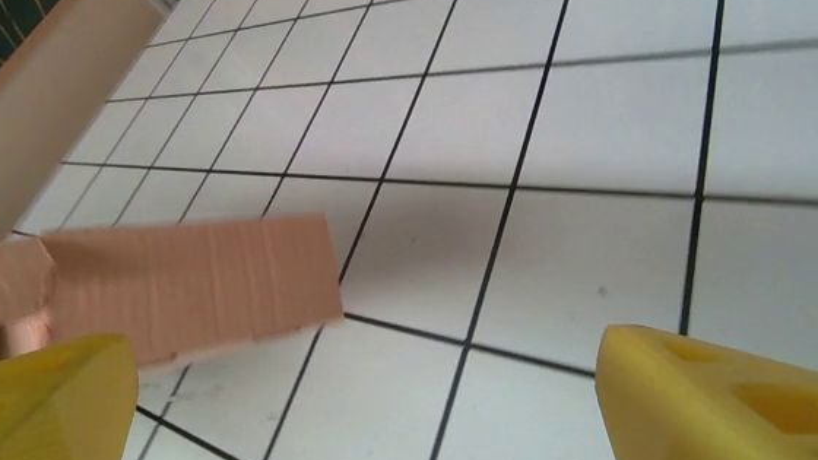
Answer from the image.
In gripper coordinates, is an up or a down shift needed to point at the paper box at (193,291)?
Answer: Down.
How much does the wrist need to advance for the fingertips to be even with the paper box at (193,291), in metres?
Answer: Approx. 0.075 m.
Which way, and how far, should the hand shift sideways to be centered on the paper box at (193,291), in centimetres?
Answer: Left by 5.2 cm.
